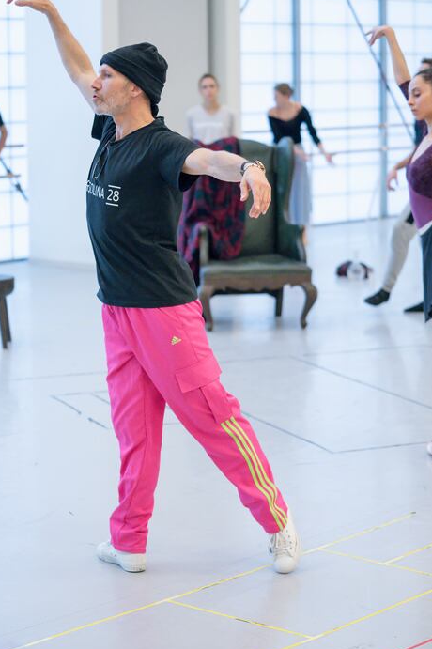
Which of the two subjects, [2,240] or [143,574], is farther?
[2,240]

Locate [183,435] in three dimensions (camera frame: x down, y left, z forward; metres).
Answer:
(0.45, 0.13, 5.09)

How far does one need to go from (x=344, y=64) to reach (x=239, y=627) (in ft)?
35.9

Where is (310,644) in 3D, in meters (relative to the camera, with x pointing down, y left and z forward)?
(0.78, -0.23, 3.07)

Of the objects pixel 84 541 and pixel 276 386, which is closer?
pixel 84 541

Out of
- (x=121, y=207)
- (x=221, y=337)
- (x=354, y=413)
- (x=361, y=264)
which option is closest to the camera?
(x=121, y=207)

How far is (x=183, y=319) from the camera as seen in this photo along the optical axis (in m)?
3.39

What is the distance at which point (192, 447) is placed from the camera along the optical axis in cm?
492

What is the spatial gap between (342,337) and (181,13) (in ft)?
13.3

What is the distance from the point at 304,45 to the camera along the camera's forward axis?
1295cm

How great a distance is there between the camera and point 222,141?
7.74 metres

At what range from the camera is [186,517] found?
4.07 metres

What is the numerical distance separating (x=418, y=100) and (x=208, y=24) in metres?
6.02

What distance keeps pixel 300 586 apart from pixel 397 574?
30 cm

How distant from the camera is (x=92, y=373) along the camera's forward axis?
615 centimetres

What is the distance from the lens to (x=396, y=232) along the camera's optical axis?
310 inches

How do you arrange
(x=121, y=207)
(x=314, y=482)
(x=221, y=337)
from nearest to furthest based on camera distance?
(x=121, y=207) → (x=314, y=482) → (x=221, y=337)

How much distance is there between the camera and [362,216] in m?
13.8

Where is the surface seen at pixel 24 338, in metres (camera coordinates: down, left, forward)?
(0.08, 1.09, 7.07)

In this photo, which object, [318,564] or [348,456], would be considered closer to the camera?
[318,564]

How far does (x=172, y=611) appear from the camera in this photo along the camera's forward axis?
329 cm

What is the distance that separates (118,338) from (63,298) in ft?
16.6

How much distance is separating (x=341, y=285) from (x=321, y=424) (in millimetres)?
3925
